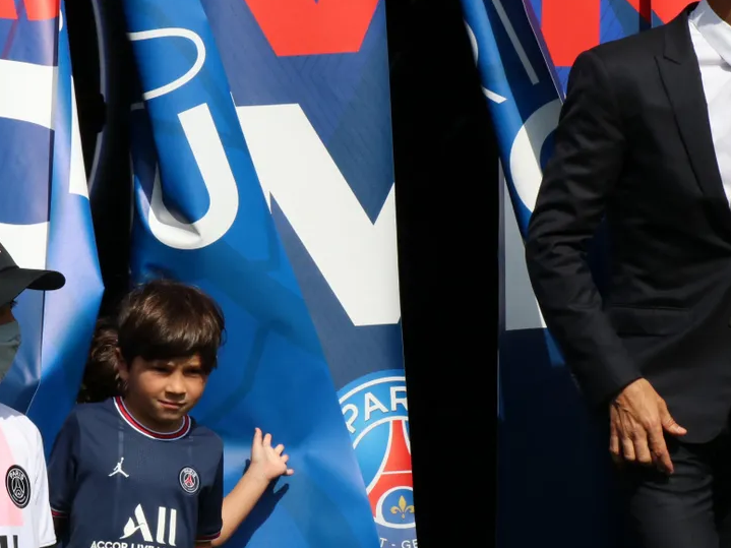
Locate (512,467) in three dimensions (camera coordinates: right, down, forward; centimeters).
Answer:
(28, 36, 595)

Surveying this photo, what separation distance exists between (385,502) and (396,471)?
2.5 inches

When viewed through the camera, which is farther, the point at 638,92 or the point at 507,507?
the point at 507,507

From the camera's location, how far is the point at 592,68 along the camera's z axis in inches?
193

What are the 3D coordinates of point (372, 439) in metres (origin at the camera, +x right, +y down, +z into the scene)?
(0.01, 0.30, 5.72)

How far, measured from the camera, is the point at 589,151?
484 centimetres

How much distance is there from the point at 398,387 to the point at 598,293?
0.92 m

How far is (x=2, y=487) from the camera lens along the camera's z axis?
4.05 m

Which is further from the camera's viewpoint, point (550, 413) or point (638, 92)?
point (550, 413)

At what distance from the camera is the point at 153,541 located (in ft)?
15.7

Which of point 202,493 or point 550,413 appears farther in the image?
point 550,413

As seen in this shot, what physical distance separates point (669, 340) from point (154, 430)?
0.82m

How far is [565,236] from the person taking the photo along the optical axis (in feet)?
16.0

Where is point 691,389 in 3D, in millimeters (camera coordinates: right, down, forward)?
(497, 177, 4827)

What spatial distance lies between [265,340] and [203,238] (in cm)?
21

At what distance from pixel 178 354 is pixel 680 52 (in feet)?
2.99

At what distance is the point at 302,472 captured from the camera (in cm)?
541

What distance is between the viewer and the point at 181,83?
17.3ft

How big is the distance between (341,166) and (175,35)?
0.60m

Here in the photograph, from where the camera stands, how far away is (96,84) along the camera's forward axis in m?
6.14

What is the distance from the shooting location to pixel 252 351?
5.38 meters
